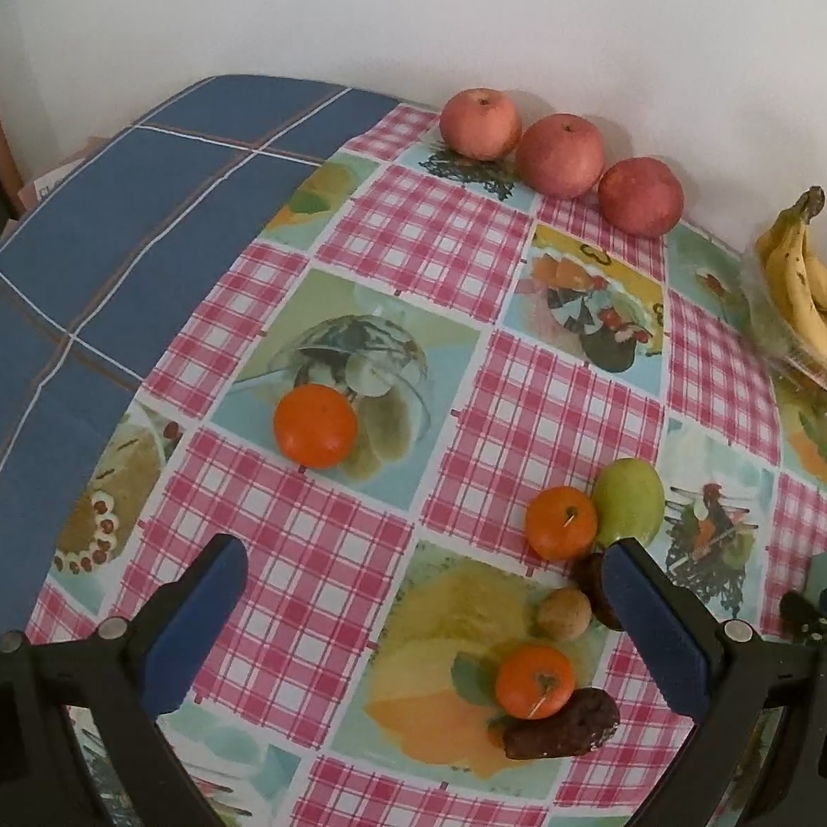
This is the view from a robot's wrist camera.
Does a 1.1 inches opening suffice to grasp the orange at (315, 420) across its width? Yes or no?
Answer:
No.
Estimate depth: the green fruit at (628, 495). Report lengths in inches. Number only.
Answer:
7.2
From the camera, how far is the dark brown wrinkled fruit at (586, 721) (inches)? Number only.
Answer:
5.6
Please report the distance between the lens and the orange at (315, 420). Report lengths in inches. Number only.
Answer:
7.2
